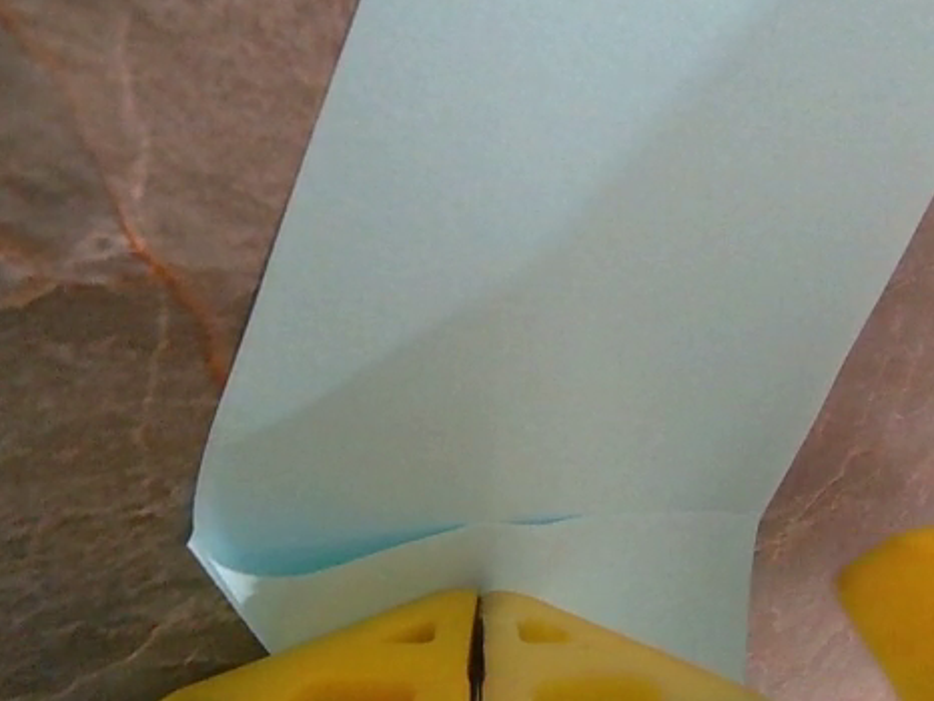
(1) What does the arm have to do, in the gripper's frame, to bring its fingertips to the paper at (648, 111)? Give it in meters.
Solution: right 0.017; up 0.058; forward 0.013
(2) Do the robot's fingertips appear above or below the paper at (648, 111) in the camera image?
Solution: below
